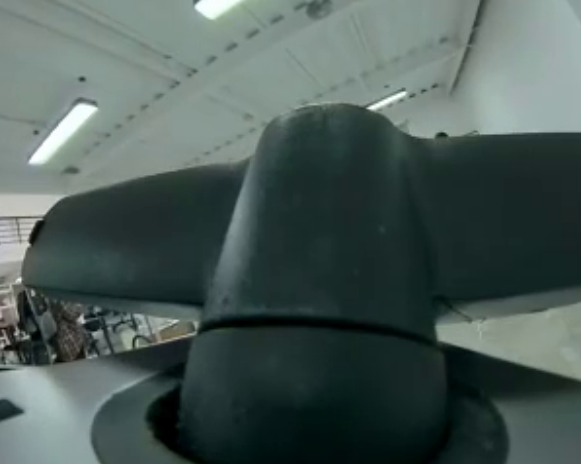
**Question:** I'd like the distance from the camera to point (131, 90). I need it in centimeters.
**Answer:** Somewhere near 244.3 cm.

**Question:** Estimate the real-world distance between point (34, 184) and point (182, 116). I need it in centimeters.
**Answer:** roughly 231.2 cm

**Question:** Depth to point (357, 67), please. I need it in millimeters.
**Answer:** 3419 mm from the camera.

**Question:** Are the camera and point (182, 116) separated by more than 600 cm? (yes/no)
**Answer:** no

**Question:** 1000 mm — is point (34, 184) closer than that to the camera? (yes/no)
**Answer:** no

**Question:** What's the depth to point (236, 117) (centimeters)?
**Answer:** Roughly 382.1 cm from the viewpoint.

